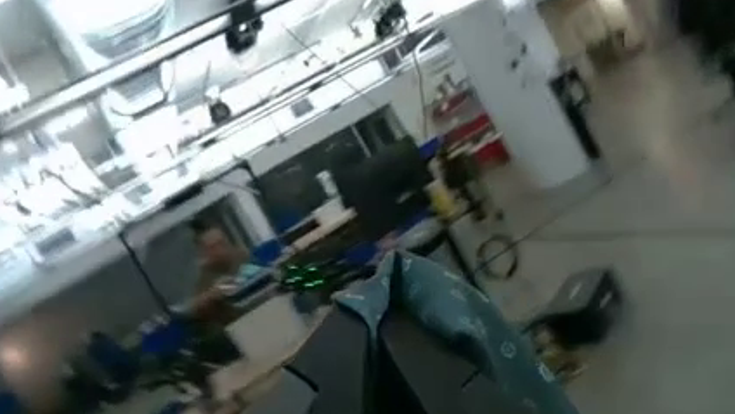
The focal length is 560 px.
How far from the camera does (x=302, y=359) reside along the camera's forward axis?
0.077m

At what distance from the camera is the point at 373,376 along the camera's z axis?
3.46 inches

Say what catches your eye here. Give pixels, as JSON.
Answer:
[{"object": "teal cloth", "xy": [458, 324]}]

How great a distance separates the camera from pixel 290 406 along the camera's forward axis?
6.4 centimetres

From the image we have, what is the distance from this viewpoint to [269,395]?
0.067 meters

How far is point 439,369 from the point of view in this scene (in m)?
0.075
